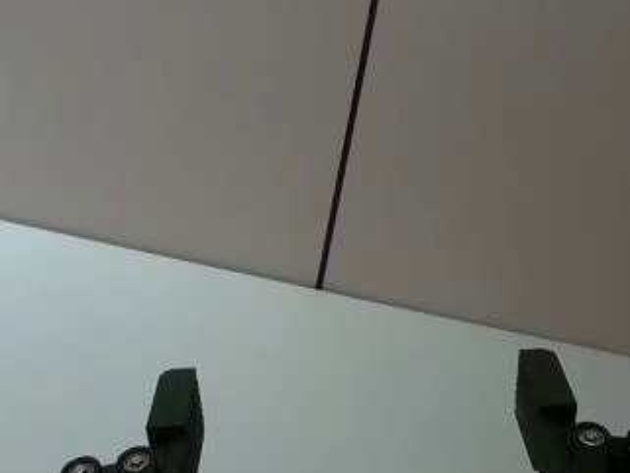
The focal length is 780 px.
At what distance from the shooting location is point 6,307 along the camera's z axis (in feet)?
1.53

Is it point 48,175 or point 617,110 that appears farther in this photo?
point 48,175

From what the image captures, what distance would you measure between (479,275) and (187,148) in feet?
0.67

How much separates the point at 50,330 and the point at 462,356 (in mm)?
249

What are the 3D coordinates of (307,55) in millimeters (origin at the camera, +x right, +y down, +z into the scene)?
(-4, -104, 437)

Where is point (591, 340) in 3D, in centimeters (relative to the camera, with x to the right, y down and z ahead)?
(18.3, 6.8, 51.4)

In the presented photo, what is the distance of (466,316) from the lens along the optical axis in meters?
0.52

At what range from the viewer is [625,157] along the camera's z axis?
1.444ft

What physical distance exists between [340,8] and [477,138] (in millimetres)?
111

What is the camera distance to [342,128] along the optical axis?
1.505 ft

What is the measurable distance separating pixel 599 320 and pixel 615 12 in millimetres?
206

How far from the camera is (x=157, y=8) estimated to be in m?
0.44

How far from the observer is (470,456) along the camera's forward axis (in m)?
0.43

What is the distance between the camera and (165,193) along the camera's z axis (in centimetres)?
50.3

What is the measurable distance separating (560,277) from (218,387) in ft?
0.73

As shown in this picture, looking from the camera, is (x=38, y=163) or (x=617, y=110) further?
(x=38, y=163)

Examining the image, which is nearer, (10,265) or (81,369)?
(81,369)

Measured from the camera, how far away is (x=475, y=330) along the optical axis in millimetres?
515

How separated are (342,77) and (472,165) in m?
0.09

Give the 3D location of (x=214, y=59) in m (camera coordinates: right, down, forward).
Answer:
(-0.059, -0.104, 0.448)

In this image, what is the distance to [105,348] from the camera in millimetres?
452
